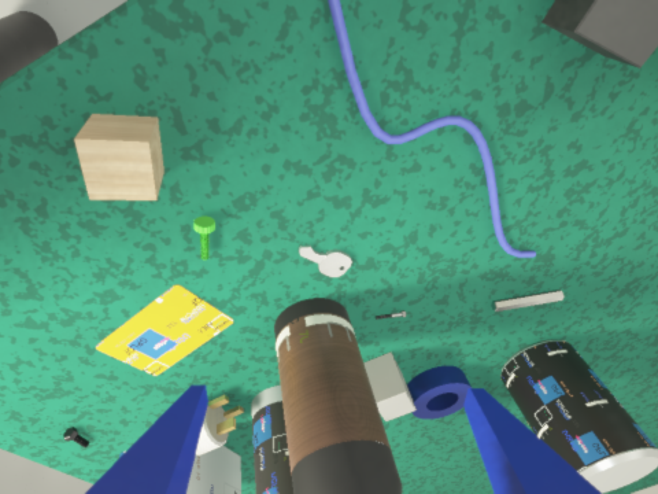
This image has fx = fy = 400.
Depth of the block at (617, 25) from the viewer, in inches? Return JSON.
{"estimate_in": 7.3}
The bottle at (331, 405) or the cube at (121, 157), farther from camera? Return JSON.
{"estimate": "bottle"}
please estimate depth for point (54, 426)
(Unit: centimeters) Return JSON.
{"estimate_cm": 32.5}
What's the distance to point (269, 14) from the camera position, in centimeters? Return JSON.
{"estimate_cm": 17.5}
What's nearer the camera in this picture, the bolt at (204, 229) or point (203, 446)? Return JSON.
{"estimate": "bolt at (204, 229)"}
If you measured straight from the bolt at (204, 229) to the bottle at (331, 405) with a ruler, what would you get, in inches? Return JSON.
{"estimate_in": 4.8}
